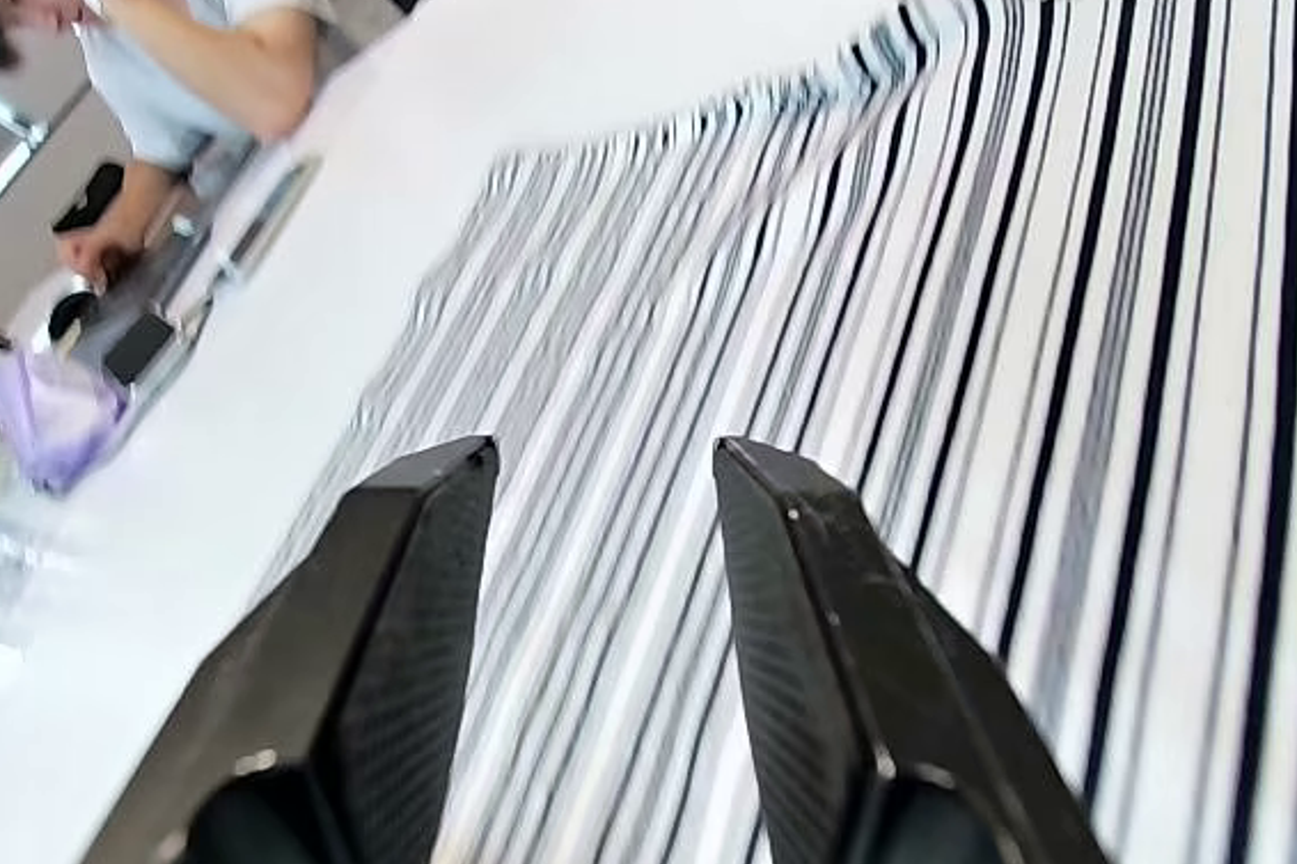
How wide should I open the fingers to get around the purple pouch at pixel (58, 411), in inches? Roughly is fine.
~5 inches.
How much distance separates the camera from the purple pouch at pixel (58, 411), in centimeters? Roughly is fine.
~58 centimeters.
